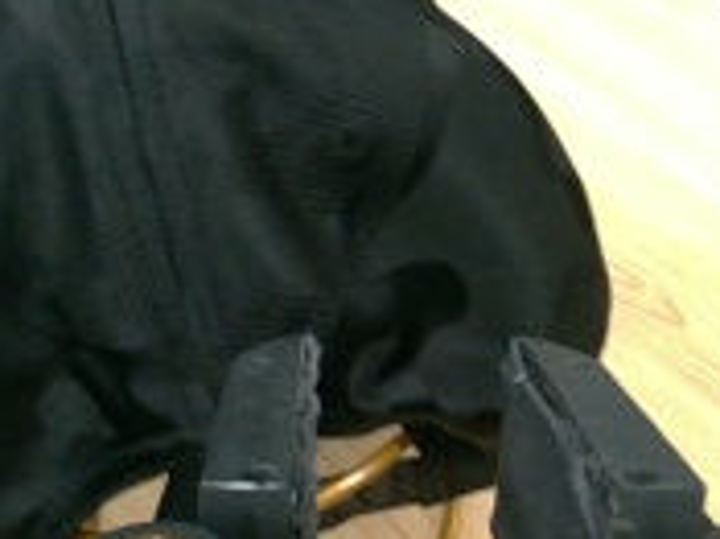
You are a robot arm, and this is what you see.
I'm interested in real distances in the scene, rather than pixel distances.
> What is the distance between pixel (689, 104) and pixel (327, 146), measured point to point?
38.8 centimeters or so.
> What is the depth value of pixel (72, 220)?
Maybe 15.2 centimeters.
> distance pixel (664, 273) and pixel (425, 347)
Straight line: 29.2 centimeters.
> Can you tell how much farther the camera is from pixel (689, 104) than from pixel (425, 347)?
Close to 32.2 centimeters.
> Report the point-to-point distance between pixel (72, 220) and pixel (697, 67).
That's roughly 44.2 centimeters.
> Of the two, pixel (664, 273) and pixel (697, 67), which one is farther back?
Farther: pixel (697, 67)
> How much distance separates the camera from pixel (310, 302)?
Approximately 16.0 centimeters.
